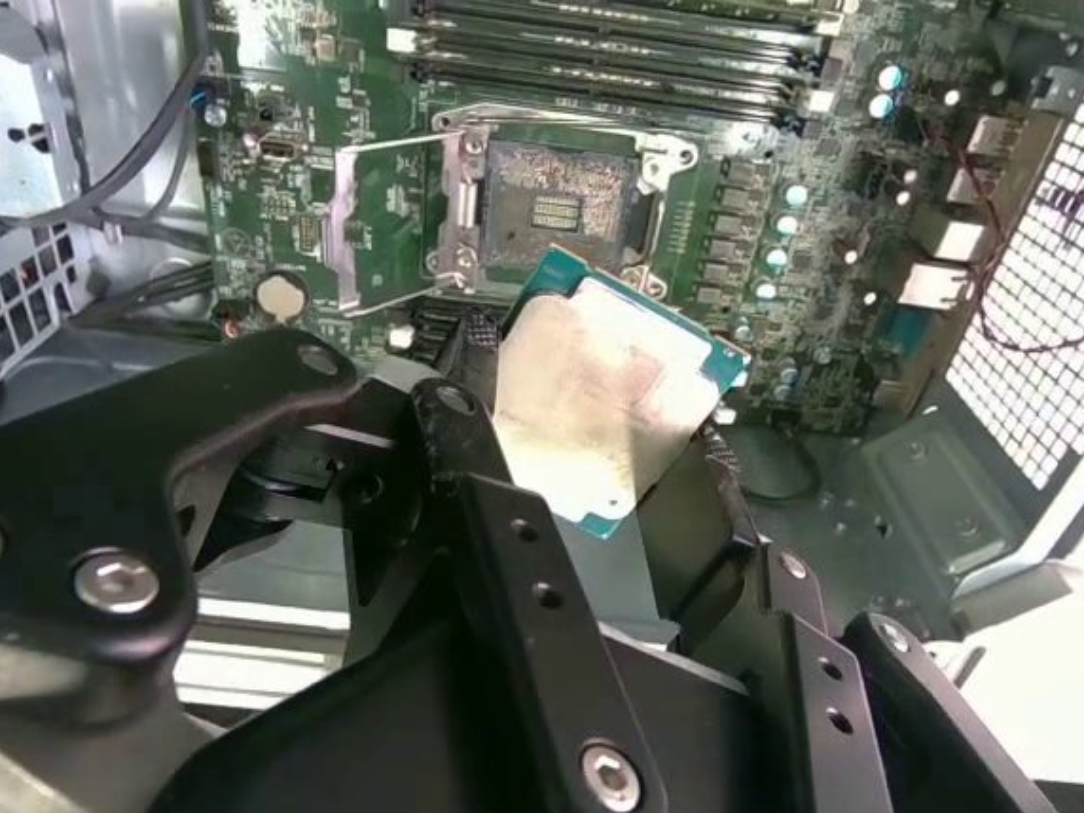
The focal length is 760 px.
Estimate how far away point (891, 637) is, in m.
0.111
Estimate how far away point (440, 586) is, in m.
0.089
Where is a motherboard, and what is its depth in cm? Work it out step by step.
Position in the image: (747, 160)
Edges: (209, 216), (978, 216)
Size in the image = 978 - 209 = 769 px
Physical size ≈ 30.2 cm
Distance = focal length · physical size / size in the image = 760 · 30.2 / 769 = 29.8 cm
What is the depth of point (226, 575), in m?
0.238
